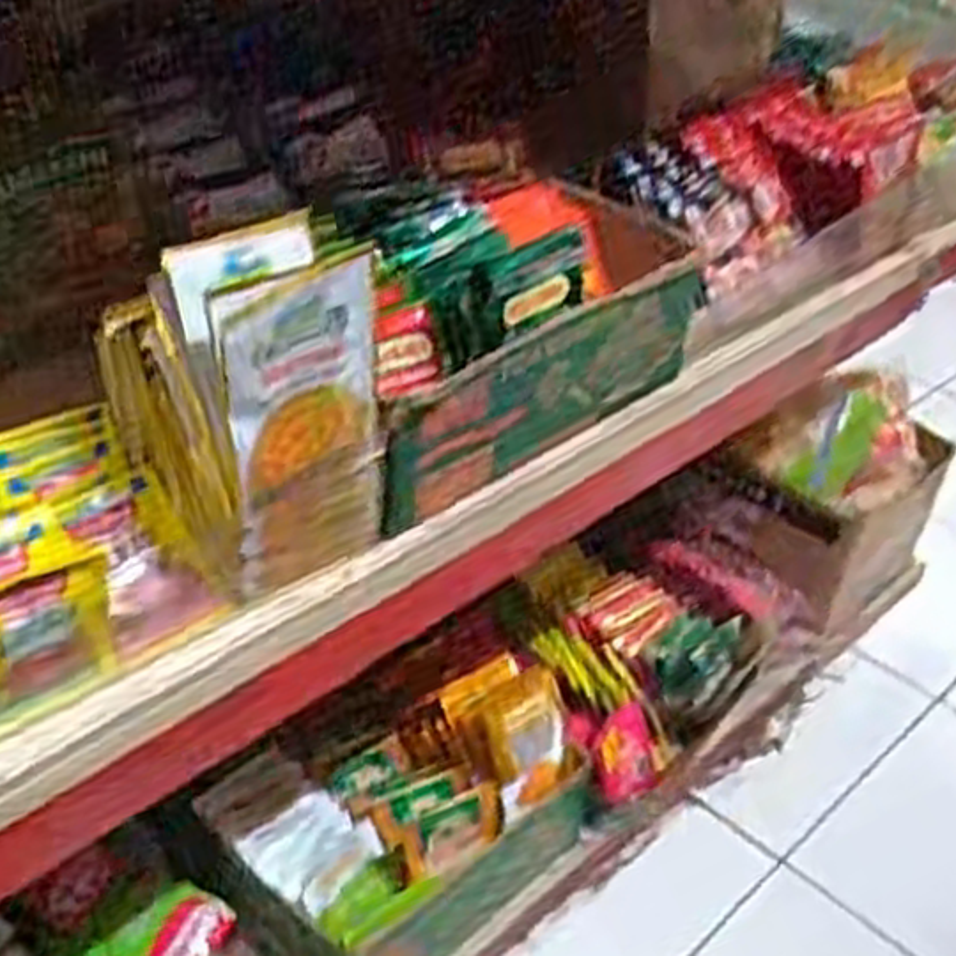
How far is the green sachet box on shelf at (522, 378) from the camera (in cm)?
71.3
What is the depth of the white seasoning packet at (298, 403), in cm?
57.0
